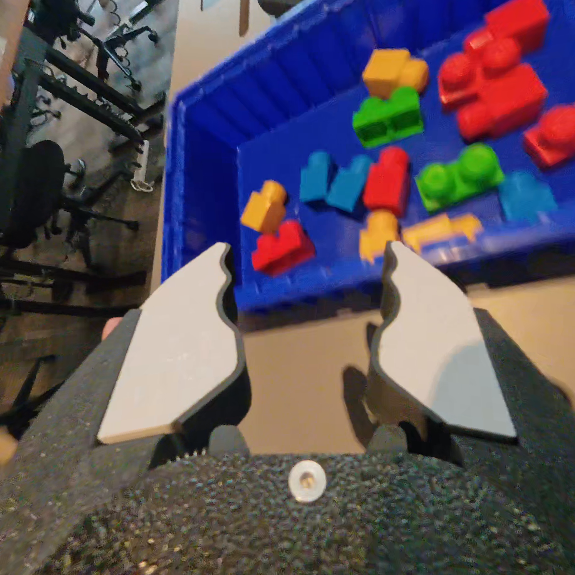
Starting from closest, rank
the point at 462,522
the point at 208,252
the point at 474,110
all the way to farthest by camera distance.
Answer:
the point at 462,522 → the point at 208,252 → the point at 474,110

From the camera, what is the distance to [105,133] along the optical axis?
2.405 meters

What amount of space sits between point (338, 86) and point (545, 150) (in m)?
0.228

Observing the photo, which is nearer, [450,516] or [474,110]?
[450,516]

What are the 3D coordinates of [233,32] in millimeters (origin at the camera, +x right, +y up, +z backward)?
(-86, 416, -488)

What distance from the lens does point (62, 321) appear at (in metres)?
2.218

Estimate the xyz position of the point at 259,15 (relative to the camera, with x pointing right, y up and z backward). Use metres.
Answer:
(-0.043, 0.421, -0.460)

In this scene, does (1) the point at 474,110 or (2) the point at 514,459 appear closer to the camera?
(2) the point at 514,459

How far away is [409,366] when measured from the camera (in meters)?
0.071

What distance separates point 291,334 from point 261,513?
11.71 inches

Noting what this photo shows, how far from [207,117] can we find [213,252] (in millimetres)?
339

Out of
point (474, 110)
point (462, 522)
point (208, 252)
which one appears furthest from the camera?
point (474, 110)

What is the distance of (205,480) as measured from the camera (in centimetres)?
5.2

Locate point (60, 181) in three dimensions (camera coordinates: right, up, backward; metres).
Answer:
(-1.161, 0.557, -1.668)

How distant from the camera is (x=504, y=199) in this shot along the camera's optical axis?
21.8 cm

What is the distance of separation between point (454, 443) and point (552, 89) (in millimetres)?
327

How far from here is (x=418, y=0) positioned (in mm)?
257

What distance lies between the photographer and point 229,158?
0.423 meters

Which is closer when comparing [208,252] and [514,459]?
[514,459]

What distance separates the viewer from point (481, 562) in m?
0.041

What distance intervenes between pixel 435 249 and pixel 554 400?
13.3 centimetres

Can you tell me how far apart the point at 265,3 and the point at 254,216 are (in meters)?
0.308

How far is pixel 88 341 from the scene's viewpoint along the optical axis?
6.548 feet
